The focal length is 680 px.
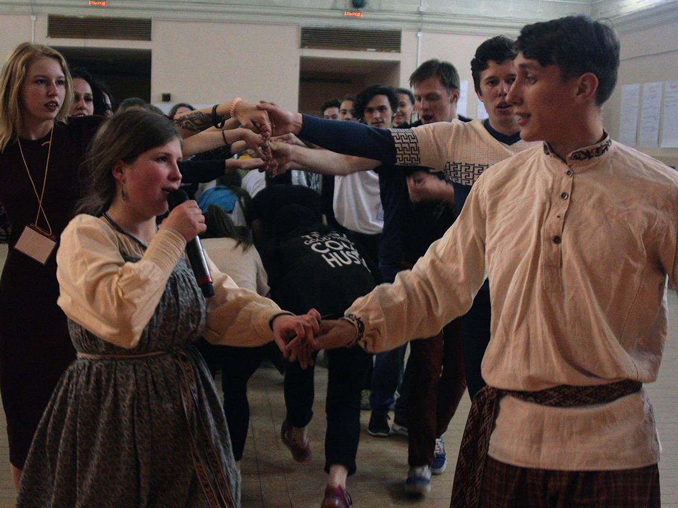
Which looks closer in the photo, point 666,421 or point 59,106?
point 59,106

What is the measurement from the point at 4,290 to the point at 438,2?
904 centimetres

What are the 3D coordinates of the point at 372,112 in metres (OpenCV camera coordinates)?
(0.21, -0.92, 4.45)

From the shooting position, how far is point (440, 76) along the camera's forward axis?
9.97ft

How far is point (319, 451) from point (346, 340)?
169cm

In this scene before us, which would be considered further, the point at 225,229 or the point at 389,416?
the point at 389,416

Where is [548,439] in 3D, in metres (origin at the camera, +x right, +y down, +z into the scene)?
(0.43, 0.38, 1.40)

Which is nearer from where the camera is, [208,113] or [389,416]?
[208,113]

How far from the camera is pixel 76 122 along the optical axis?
2.43 metres

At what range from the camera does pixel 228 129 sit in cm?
272

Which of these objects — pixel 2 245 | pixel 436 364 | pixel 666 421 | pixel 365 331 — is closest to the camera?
pixel 365 331

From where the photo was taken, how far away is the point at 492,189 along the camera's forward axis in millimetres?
1612

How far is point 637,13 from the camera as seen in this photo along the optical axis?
29.6 feet

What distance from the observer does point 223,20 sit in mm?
9855

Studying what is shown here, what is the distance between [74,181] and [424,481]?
71.0 inches

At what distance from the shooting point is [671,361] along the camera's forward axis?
4956 mm

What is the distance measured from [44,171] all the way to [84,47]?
8.41 metres

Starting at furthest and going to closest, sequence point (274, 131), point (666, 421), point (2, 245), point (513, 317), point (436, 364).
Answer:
point (2, 245) > point (666, 421) > point (436, 364) > point (274, 131) > point (513, 317)

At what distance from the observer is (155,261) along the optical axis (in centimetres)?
153

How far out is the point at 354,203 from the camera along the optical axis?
3.96 meters

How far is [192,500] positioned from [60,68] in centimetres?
157

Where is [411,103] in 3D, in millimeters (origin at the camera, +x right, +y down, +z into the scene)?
(550, -1142, 5206)

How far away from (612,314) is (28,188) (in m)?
1.87
